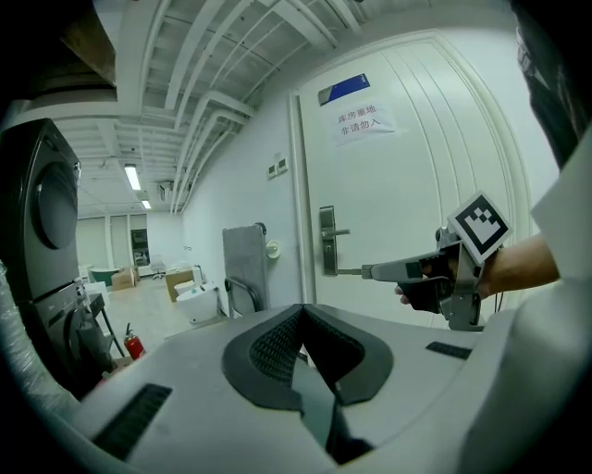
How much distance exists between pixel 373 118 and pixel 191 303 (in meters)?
2.729

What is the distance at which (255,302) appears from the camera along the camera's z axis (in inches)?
31.55

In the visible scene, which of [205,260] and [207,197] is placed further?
[205,260]

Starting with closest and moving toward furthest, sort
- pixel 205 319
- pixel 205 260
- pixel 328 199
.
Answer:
1. pixel 328 199
2. pixel 205 319
3. pixel 205 260

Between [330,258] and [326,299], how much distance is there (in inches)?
9.06

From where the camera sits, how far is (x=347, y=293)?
2.034 feet

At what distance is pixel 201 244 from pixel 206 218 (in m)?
0.683

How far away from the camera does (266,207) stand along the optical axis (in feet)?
3.301

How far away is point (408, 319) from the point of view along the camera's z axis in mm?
449

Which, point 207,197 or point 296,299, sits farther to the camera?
point 207,197

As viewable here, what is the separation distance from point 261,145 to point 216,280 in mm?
1988

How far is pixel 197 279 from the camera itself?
247.8cm

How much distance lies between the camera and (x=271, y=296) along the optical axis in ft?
3.446

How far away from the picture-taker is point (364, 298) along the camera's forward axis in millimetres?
568

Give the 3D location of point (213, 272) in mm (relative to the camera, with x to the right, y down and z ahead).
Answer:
(-1411, 584, 2040)

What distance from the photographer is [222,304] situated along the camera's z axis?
1942mm

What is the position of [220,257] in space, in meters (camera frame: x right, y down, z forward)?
(-1.063, 0.281, 1.729)
